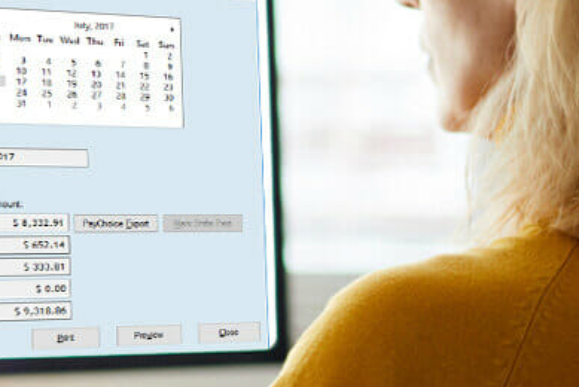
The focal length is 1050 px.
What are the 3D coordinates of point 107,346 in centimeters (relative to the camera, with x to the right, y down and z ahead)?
(-16, 13, 91)

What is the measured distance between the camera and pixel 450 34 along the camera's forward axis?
0.85 m

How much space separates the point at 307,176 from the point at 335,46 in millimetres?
452

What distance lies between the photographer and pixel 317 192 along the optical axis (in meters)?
3.59

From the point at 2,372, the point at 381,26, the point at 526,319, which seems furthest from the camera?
the point at 381,26

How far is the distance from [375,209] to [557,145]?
2969 mm

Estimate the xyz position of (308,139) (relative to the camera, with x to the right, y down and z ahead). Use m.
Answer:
(0.06, -0.18, 3.59)

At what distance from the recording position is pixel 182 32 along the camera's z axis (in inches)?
37.6

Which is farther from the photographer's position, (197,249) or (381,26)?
(381,26)

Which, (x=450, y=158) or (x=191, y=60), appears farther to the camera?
(x=450, y=158)

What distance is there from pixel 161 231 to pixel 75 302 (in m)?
0.10

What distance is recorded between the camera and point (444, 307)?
59cm

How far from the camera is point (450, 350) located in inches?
23.0

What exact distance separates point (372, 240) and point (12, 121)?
283cm

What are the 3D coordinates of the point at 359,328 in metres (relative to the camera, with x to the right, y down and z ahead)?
(0.04, 0.07, 0.58)

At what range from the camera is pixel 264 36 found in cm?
100

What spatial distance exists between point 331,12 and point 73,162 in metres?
2.81

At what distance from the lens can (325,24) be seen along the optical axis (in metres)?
3.62

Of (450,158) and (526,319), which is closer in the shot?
(526,319)

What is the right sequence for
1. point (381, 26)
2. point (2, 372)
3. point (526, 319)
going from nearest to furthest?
point (526, 319) → point (2, 372) → point (381, 26)

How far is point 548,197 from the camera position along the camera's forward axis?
2.23 feet

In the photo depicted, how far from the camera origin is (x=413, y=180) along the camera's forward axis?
3.70 meters
